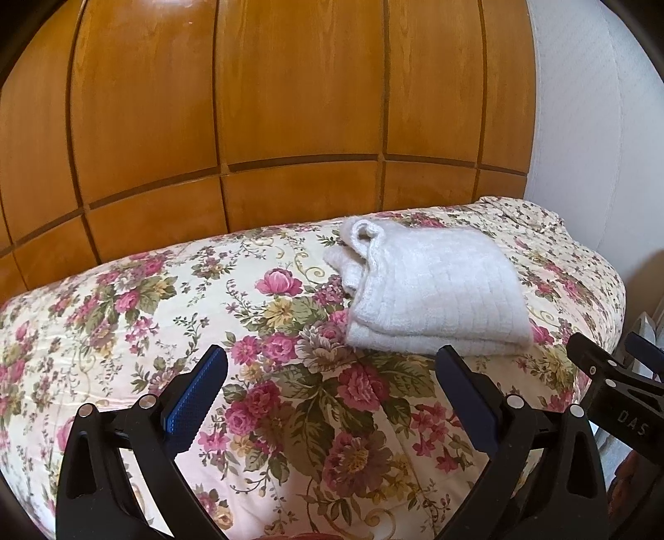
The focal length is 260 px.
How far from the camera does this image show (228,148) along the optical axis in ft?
1.550

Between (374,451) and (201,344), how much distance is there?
0.218m

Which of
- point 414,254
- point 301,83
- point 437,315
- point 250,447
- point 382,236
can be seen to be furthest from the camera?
point 301,83

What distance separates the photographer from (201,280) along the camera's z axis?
1.187ft

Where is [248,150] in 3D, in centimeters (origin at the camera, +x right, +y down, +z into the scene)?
(-18.4, -27.4, 49.2)

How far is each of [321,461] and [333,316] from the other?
17.6cm

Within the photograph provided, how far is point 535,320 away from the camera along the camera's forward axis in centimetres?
28.7

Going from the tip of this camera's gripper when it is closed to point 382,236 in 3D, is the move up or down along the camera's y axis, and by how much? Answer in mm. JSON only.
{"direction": "up", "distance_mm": 77}

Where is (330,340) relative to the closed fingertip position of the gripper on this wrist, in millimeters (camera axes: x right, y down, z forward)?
(-1, 36, 141)

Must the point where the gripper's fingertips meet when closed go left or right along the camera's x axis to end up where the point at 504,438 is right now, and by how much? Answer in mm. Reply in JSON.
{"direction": "right", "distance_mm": 49}

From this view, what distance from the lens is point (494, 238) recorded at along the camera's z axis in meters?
0.525

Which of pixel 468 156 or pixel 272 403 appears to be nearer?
pixel 272 403

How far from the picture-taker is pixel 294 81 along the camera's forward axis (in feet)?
1.420

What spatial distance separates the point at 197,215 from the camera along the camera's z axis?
52.6cm

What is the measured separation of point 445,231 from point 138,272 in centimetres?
54.0

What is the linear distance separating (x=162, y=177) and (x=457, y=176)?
82.6 cm

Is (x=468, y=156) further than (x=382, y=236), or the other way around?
(x=468, y=156)

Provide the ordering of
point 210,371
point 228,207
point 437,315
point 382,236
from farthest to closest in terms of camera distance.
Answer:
point 228,207 → point 382,236 → point 437,315 → point 210,371

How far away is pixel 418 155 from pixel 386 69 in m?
0.257

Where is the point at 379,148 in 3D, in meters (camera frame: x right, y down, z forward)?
(0.118, -0.323, 0.583)

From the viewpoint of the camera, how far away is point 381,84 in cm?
48.6

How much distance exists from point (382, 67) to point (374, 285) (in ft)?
1.860

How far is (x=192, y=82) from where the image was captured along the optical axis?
358 millimetres

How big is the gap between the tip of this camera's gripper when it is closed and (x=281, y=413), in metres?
0.116

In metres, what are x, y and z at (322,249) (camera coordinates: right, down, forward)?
(-0.017, -0.046, 0.445)

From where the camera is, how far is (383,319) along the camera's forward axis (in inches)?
9.16

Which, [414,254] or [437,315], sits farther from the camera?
[414,254]
